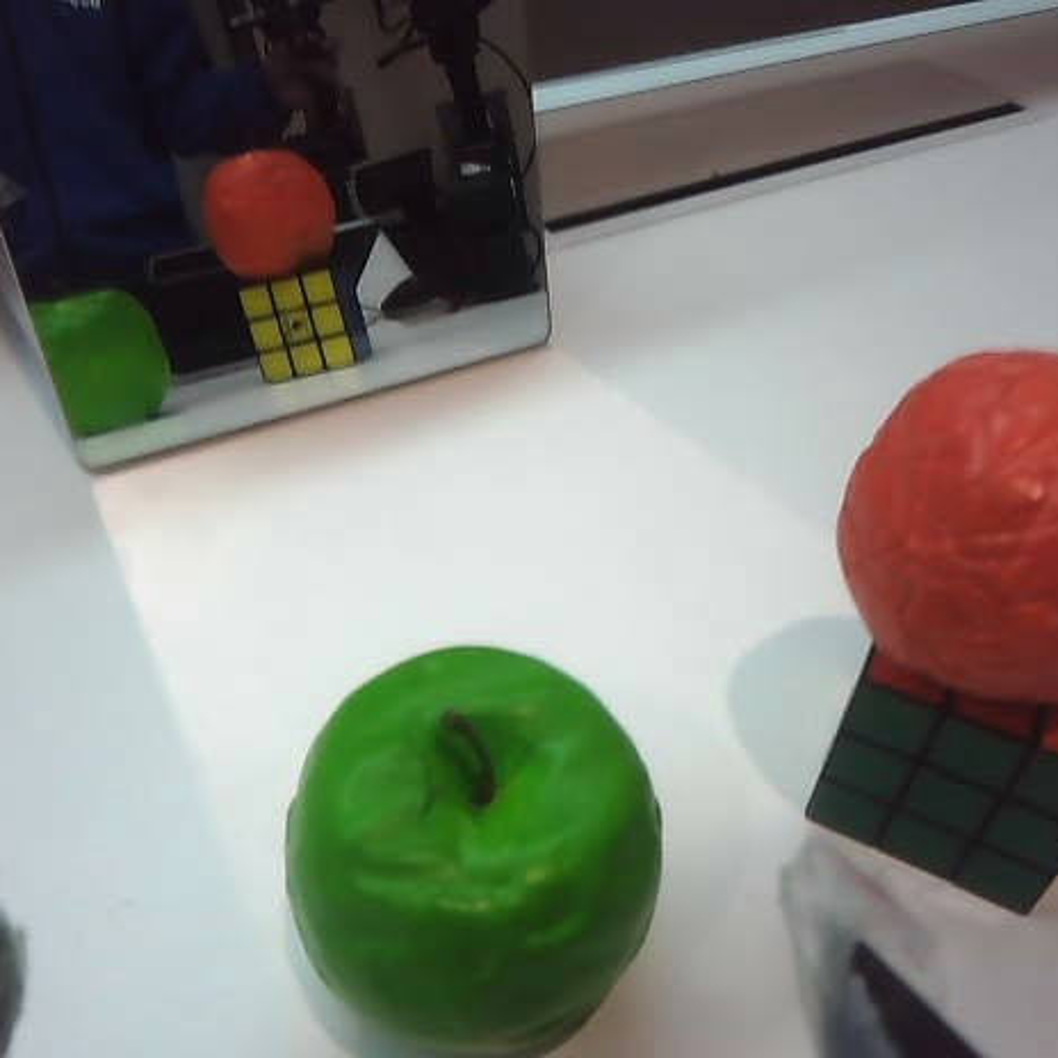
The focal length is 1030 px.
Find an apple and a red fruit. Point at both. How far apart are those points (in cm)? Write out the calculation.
Apple: at (473, 849), depth: about 19.3 cm
Red fruit: at (1027, 552), depth: about 19.4 cm
Gap across the image: about 11.7 cm
Depth gap = 19.4 - 19.3 = 0.1 cm
Distance = sqrt(gap across the image^2 + depth gap^2) = sqrt(11.7^2 + 0.1^2) = 11.7 cm
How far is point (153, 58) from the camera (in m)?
0.329
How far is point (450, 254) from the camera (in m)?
0.407
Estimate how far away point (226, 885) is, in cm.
25.7
